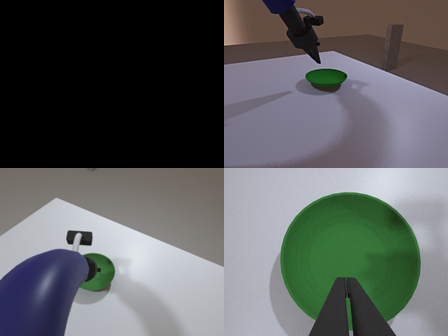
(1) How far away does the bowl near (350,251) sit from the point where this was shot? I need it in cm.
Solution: 21.5
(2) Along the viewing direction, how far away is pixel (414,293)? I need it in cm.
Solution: 21.1
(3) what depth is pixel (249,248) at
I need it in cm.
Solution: 21.4
